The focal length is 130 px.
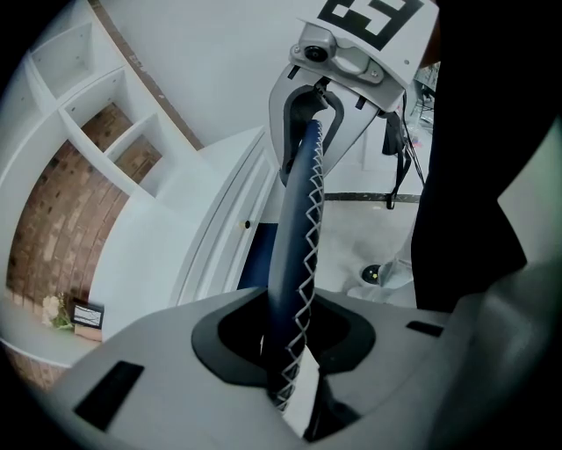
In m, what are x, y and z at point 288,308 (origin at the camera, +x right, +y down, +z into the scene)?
(0.006, 0.051, 0.071)

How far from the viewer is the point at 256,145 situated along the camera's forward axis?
13.93 inches

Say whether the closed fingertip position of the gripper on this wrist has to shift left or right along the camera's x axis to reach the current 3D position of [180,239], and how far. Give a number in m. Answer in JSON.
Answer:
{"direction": "left", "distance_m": 0.199}

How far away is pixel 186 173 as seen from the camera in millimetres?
396

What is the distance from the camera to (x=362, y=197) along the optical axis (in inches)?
35.29

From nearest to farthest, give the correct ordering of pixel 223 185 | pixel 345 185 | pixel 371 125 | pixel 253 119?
pixel 223 185 < pixel 371 125 < pixel 253 119 < pixel 345 185

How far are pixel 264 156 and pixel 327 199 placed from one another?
0.777 metres

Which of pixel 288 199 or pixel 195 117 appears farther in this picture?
pixel 195 117

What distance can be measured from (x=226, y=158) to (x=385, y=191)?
1.013 m

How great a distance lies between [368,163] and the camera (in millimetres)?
656

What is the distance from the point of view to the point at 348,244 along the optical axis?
827 mm

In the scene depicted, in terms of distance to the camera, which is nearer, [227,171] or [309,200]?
[309,200]

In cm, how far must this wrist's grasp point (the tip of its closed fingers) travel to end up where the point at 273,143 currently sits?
14.4

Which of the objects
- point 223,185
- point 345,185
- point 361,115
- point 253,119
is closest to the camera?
point 361,115

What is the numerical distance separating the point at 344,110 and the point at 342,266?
0.862 meters

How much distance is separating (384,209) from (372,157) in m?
0.425

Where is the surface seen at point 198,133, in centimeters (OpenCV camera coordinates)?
(-57.9, -65.3, 75.2)

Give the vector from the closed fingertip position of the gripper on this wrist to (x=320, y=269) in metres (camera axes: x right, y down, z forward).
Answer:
(0.264, 0.246, 0.707)

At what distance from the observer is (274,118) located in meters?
0.115

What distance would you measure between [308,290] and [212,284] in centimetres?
23.7

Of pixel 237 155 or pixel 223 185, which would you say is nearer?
pixel 223 185

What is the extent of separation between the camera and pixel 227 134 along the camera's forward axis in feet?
2.423

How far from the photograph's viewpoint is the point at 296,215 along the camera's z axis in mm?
94

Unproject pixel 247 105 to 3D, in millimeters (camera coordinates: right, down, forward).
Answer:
(-167, -636, 555)

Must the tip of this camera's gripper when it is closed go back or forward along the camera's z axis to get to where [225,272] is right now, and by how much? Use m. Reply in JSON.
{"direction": "forward", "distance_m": 0.163}

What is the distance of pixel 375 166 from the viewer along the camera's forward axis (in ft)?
2.157

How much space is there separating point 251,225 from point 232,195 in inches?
4.01
